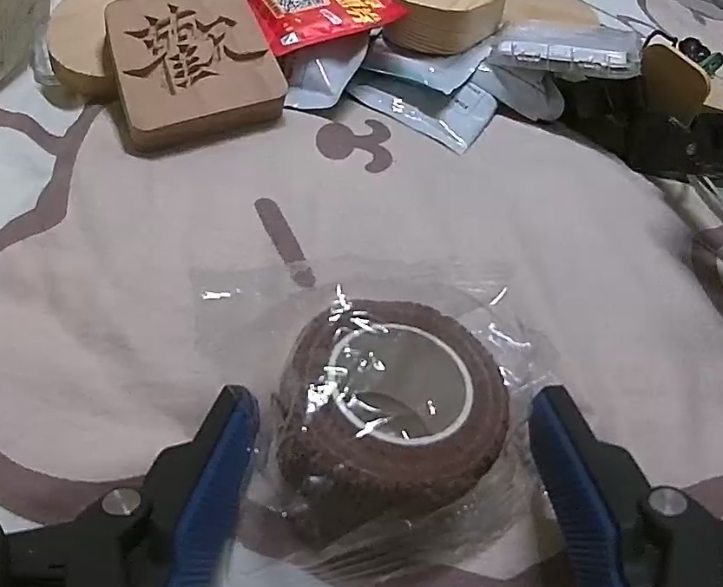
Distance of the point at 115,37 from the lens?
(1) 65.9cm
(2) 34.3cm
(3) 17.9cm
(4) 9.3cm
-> 3
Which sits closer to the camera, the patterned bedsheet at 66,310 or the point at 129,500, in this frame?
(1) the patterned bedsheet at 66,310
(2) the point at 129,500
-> 2
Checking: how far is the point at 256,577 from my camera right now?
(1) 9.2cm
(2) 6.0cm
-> 1
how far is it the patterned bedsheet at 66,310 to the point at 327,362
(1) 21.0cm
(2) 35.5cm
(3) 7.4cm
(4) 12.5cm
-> 3
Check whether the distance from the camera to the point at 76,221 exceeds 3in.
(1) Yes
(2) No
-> 1
